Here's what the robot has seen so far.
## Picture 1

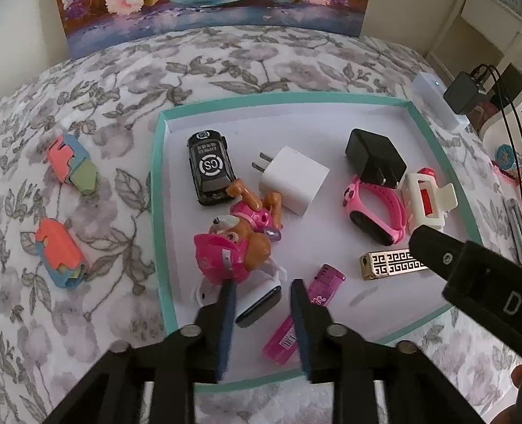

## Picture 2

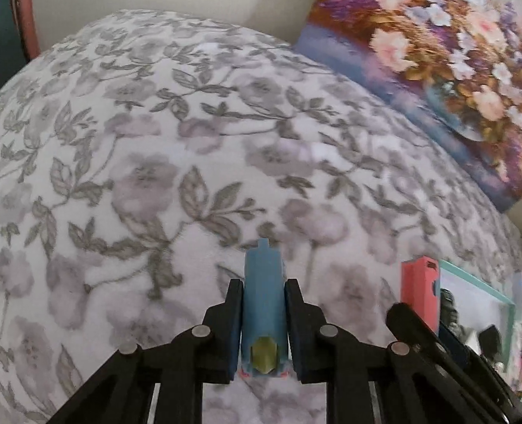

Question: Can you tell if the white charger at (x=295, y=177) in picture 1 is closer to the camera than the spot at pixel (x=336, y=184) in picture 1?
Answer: Yep

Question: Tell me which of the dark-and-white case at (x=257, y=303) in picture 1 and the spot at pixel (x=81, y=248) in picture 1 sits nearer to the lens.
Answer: The dark-and-white case at (x=257, y=303) in picture 1

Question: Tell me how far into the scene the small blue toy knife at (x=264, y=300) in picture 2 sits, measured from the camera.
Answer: About 100 mm

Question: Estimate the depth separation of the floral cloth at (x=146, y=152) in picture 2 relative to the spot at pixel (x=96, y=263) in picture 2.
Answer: About 50 mm

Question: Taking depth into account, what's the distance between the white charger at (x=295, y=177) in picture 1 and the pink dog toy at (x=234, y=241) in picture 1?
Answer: About 73 mm

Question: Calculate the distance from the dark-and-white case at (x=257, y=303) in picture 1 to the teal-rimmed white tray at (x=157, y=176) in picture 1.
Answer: About 123 mm

